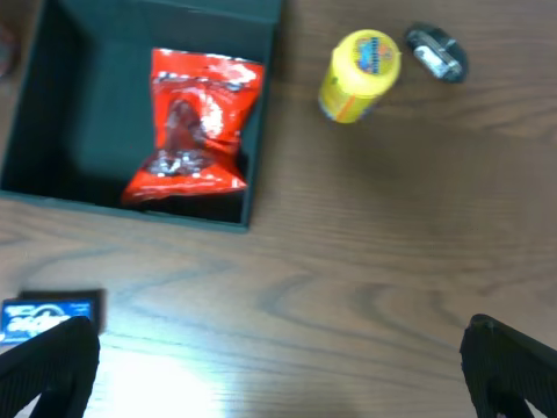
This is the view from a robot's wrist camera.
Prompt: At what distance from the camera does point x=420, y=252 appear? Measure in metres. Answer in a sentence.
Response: Point x=420, y=252 lies at roughly 0.389 metres from the camera.

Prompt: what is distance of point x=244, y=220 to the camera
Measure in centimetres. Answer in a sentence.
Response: Looking through the camera, point x=244, y=220 is about 30.1 centimetres away.

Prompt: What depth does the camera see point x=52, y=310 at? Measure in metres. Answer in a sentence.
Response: Point x=52, y=310 lies at roughly 0.328 metres from the camera.

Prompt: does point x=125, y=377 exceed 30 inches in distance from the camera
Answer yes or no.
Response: No

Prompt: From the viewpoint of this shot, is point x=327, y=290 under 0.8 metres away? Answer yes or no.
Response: Yes

